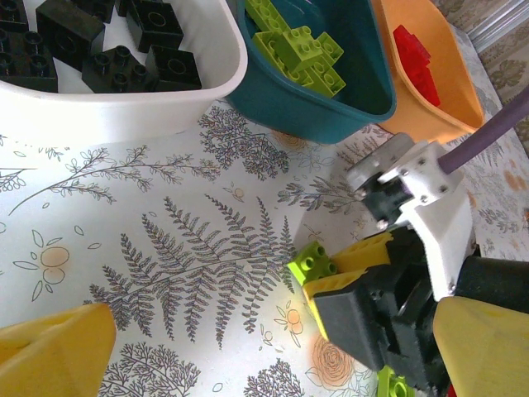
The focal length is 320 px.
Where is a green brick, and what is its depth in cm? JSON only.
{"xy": [298, 50], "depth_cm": 28.8}
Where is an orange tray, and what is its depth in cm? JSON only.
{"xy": [445, 58], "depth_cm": 46.5}
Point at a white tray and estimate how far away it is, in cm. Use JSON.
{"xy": [76, 116], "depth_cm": 15.3}
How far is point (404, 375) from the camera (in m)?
0.164
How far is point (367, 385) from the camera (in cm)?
24.2
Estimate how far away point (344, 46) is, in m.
0.368
